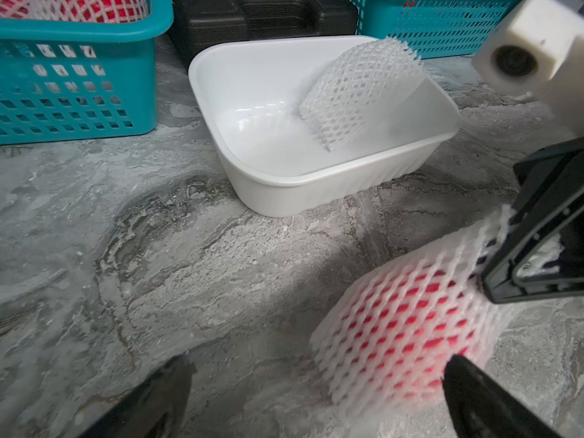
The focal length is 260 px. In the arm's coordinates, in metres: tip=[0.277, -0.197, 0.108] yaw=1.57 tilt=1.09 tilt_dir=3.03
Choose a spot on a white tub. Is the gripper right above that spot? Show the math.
White tub: at (253, 79)
Going straight down, the gripper lands at: (288, 395)
Offset right in the image ≈ -0.059 m
Offset up in the image ≈ 0.255 m
Image right, in the arm's axes = (cos(yaw), sin(yaw)) = (cos(1.57), sin(1.57)) = (0.001, 1.000)
Image up, in the arm's axes = (-sin(yaw), cos(yaw)) = (-1.000, 0.001)
Move = offset right × image right + offset up × image up = -0.059 × (0.001, 1.000) + 0.255 × (-1.000, 0.001) = (-0.255, -0.059) m
Goal = tip + move = (0.277, -0.197) + (-0.255, -0.059) = (0.022, -0.256) m
Length of the move = √((-0.255)² + (-0.059)²) = 0.262 m
Lined up (within 0.02 m)? 0.262 ≥ 0.02, so no
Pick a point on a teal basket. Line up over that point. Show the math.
Teal basket: at (46, 81)
Going straight down, the gripper lands at: (288, 395)
Offset right in the image ≈ -0.188 m
Offset up in the image ≈ 0.168 m
Image right, in the arm's axes = (cos(yaw), sin(yaw)) = (cos(1.57), sin(1.57)) = (0.001, 1.000)
Image up, in the arm's axes = (-sin(yaw), cos(yaw)) = (-1.000, 0.001)
Move = offset right × image right + offset up × image up = -0.188 × (0.001, 1.000) + 0.168 × (-1.000, 0.001) = (-0.168, -0.188) m
Goal = tip + move = (0.277, -0.197) + (-0.168, -0.188) = (0.109, -0.385) m
Length of the move = √((-0.168)² + (-0.188)²) = 0.252 m
Lined up before moving (within 0.02 m)? 0.252 ≥ 0.02, so no
